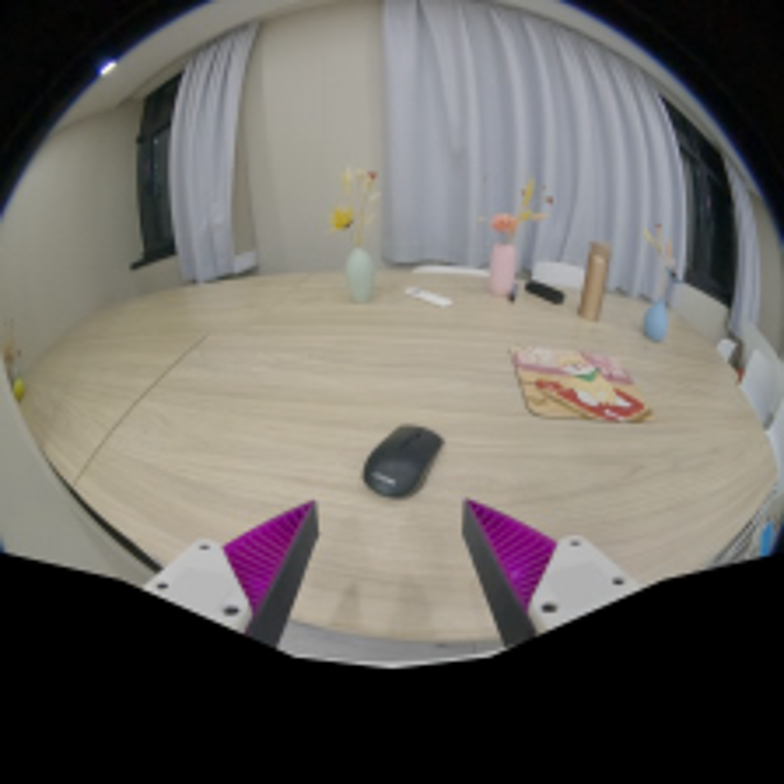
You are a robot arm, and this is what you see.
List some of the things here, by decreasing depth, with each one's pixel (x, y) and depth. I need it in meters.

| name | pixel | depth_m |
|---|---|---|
| white chair | [565, 274] | 1.201 |
| pink vase | [502, 274] | 0.741 |
| light green vase | [358, 264] | 0.667 |
| yellow flower | [341, 218] | 0.607 |
| brown cylindrical bottle | [600, 253] | 0.575 |
| colorful mouse pad | [554, 383] | 0.451 |
| black computer mouse | [400, 463] | 0.300 |

